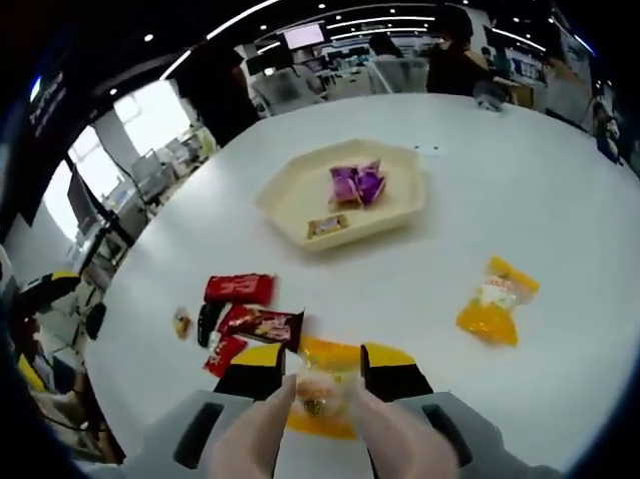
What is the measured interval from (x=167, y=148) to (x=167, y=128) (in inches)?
37.50

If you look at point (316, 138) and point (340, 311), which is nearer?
point (340, 311)

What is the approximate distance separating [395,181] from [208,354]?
28.8 cm

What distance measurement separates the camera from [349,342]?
0.144 m

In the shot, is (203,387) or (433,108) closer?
(203,387)

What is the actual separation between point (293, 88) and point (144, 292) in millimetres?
1756

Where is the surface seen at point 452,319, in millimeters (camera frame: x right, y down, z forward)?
(100, 59, 129)

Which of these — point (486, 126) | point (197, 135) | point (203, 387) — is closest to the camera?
point (203, 387)

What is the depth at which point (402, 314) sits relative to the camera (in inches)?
5.77

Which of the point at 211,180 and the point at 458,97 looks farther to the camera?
the point at 458,97

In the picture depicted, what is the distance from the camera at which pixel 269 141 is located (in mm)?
560

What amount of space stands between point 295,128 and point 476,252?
58.9cm

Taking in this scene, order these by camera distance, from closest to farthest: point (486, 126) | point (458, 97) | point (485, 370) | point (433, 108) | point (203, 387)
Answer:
point (485, 370), point (203, 387), point (486, 126), point (433, 108), point (458, 97)

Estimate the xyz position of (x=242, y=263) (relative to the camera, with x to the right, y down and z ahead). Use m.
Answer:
(-0.091, 0.027, 0.237)

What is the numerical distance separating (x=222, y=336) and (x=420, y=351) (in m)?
0.171

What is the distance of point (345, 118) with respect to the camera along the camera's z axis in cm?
52.4

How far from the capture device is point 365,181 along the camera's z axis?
236 mm

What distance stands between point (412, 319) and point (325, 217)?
0.465 ft

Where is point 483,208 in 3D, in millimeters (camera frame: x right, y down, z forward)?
(184, -37, 188)

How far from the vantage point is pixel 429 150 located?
29.5cm

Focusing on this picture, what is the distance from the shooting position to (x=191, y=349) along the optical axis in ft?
0.564

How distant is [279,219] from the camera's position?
253 mm

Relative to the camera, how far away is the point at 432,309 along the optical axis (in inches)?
5.55
